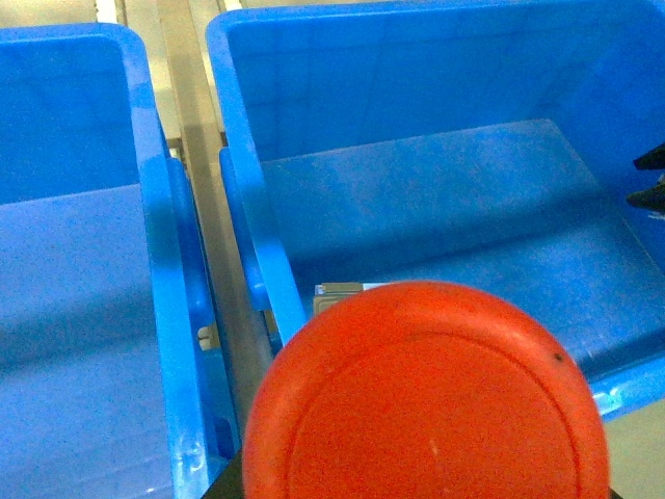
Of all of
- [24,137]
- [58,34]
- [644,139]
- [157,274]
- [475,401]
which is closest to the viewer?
[475,401]

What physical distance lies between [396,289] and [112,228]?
0.37 m

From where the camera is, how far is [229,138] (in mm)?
249

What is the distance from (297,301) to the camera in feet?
0.68

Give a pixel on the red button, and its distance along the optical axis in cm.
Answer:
(426, 399), 7.1 cm

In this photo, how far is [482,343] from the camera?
2.85 inches

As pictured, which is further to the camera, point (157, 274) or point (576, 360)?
point (576, 360)

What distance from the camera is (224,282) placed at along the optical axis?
1.170ft

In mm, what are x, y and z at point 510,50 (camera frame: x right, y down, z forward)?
(161, -203, 405)

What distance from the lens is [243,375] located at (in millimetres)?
321

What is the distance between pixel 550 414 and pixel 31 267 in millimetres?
408

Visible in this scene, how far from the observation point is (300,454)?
0.227ft

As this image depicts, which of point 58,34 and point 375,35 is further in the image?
point 375,35

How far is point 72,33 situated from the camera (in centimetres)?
26.9

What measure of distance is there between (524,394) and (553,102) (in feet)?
1.74

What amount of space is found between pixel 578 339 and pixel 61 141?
0.48 meters

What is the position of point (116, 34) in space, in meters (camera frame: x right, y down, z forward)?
(-0.150, -0.150, 0.278)

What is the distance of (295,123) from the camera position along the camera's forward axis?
0.40 metres

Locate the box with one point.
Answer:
(250,208)
